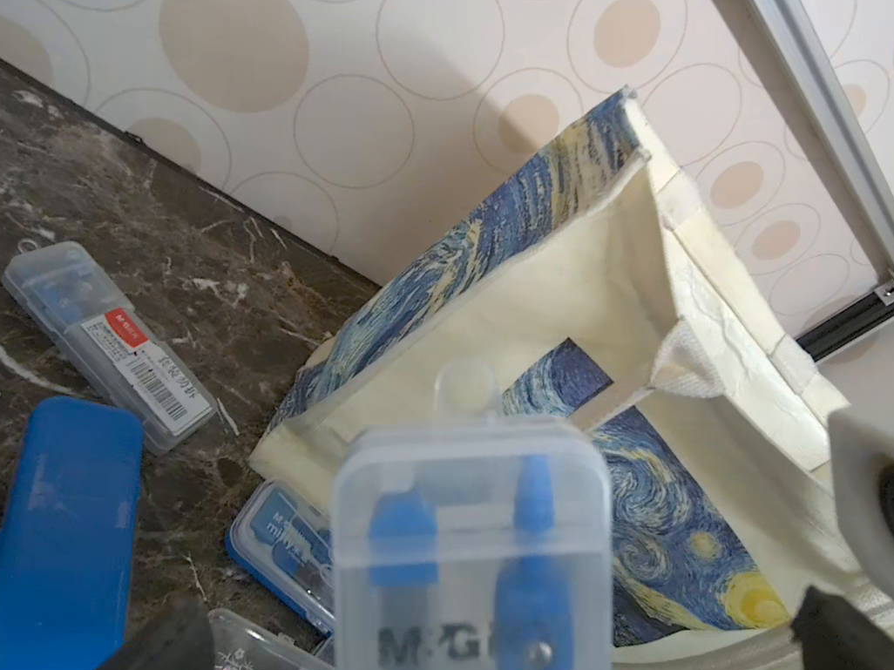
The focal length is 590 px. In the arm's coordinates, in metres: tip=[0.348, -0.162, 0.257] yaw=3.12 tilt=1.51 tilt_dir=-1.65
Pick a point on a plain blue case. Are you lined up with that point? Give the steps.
Plain blue case: at (58, 554)
Where the gripper would land if it went straight down: (503, 629)
Offset right in the picture: about -0.037 m
Offset up in the picture: about 0.106 m
Picture right, in the arm's axes = (cos(yaw), sin(yaw)) = (cos(3.12), sin(3.12)) = (-1.000, 0.022)
Picture up, in the arm's axes = (-sin(yaw), cos(yaw)) = (-0.022, -1.000)
Move = offset right * picture right + offset up * picture up = -0.037 * (-1.000, 0.022) + 0.106 * (-0.022, -1.000) = (0.035, -0.107) m
Goal = tip + move = (0.348, -0.162) + (0.035, -0.107) = (0.383, -0.269) m
Length of the move = sqrt(0.035^2 + (-0.107)^2) = 0.113 m
Lined up (within 0.02 m)? 0.113 >= 0.02, so no
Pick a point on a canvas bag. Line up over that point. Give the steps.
Canvas bag: at (587, 286)
Where the gripper would land if it went straight down: (503, 629)
Offset right in the picture: about 0.069 m
Offset up in the picture: about 0.196 m
Picture right, in the arm's axes = (cos(yaw), sin(yaw)) = (cos(3.12), sin(3.12)) = (-1.000, 0.022)
Picture up, in the arm's axes = (-sin(yaw), cos(yaw)) = (-0.022, -1.000)
Move = offset right * picture right + offset up * picture up = 0.069 * (-1.000, 0.022) + 0.196 * (-0.022, -1.000) = (-0.073, -0.194) m
Goal = tip + move = (0.348, -0.162) + (-0.073, -0.194) = (0.275, -0.356) m
Length of the move = sqrt((-0.073)^2 + (-0.194)^2) = 0.207 m
Already lined up (within 0.02 m)? 0.207 >= 0.02, so no
